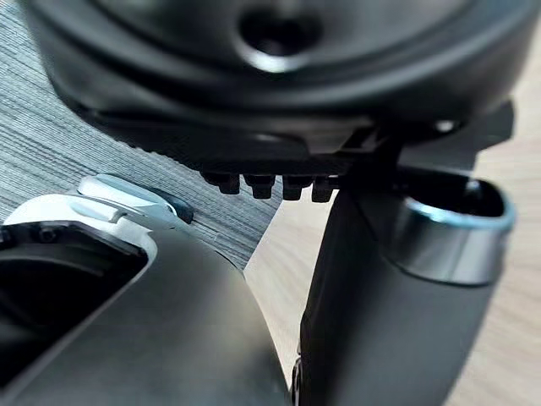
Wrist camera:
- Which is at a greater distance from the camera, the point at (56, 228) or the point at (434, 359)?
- the point at (56, 228)
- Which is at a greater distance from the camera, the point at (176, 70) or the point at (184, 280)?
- the point at (184, 280)
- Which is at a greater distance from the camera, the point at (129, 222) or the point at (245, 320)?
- the point at (129, 222)
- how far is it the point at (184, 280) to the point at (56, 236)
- approximately 5.5 centimetres
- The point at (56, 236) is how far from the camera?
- approximately 9.7 centimetres
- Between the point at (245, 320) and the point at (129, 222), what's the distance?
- approximately 8.3 centimetres
